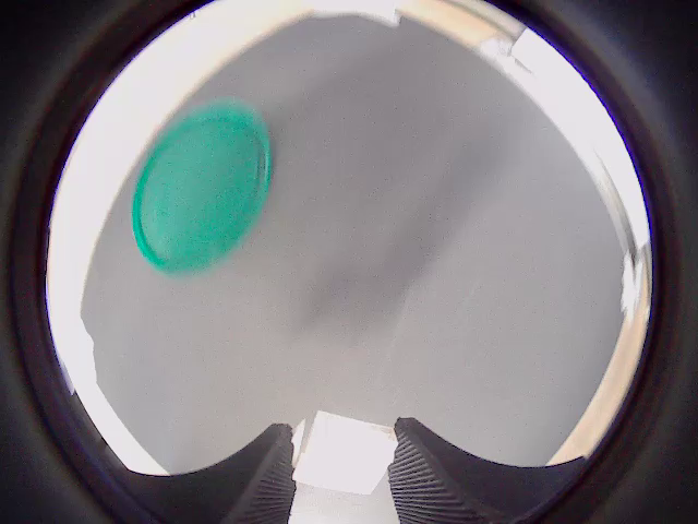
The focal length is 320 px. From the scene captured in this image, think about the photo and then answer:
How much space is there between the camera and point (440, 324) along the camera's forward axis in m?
0.129

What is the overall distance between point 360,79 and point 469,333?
13.9cm

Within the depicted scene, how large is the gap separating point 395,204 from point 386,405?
8.9 cm

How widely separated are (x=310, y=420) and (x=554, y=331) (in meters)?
0.140

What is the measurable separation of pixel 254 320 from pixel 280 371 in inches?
0.99

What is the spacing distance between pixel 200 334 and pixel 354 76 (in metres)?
0.152

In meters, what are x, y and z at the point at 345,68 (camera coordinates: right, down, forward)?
(-0.004, -0.111, 0.130)

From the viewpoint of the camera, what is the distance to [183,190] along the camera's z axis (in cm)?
12.4

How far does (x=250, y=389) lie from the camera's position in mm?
125

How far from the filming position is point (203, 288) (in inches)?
4.94

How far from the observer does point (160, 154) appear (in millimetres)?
122

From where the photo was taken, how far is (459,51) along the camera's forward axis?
135 mm

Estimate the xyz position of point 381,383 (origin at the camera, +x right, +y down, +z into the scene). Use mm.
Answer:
(13, 50, 128)

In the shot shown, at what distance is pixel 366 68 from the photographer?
5.14 inches

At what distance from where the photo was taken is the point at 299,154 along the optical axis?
0.420 ft

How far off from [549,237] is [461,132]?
7.4 centimetres

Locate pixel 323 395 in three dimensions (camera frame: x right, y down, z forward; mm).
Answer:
(-13, 55, 127)

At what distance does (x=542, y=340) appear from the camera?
5.18 inches
